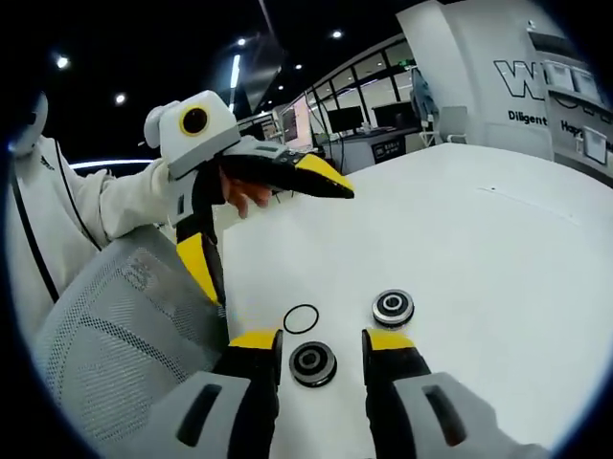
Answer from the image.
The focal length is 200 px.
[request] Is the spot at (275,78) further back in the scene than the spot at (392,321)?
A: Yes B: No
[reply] A: Yes
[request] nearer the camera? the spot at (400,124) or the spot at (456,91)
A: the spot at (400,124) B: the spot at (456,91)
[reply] B: the spot at (456,91)
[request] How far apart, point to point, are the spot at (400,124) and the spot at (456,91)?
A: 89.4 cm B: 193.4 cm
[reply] A: 89.4 cm
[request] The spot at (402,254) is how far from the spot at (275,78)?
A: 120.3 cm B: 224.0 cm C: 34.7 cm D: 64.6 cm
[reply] D: 64.6 cm
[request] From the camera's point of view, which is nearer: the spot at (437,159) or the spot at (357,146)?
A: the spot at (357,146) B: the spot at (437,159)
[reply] B: the spot at (437,159)
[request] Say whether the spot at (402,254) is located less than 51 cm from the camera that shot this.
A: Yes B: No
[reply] A: Yes
